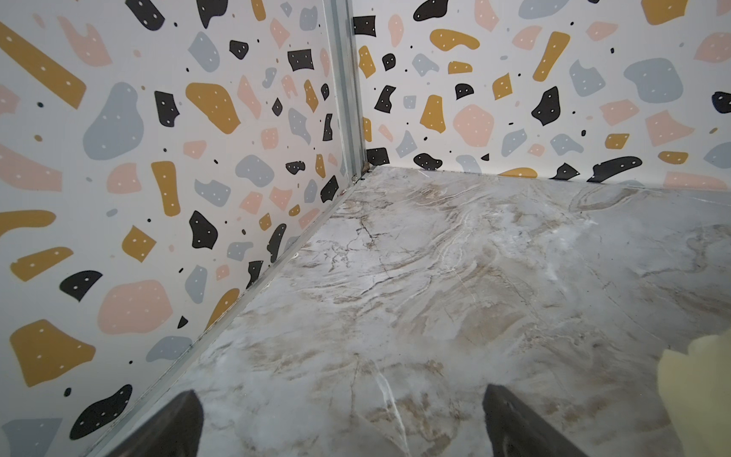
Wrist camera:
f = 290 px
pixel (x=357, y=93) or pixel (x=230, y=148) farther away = pixel (x=357, y=93)
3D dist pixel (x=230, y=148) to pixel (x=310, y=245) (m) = 0.141
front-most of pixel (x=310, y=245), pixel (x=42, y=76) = pixel (x=42, y=76)
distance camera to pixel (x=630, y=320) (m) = 0.232
